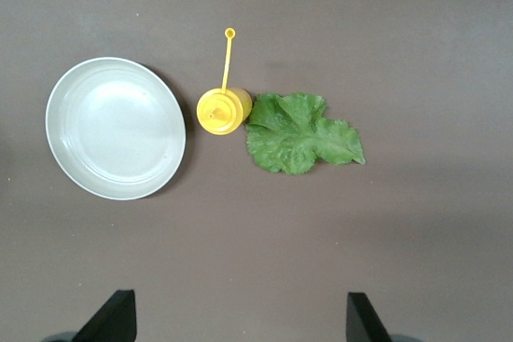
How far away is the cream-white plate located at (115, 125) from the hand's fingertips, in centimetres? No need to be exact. 42 cm
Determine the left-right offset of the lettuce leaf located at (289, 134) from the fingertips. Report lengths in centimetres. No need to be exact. Right 4 cm
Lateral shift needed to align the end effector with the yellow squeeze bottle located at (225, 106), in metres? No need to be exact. Left 0.03 m
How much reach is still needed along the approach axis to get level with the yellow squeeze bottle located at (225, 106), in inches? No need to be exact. 8 in
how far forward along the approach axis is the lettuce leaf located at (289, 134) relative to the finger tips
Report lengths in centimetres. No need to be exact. 34 cm
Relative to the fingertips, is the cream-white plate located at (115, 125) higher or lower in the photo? Higher
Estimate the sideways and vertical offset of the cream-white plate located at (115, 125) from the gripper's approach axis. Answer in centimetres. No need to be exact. Left 20 cm, up 8 cm
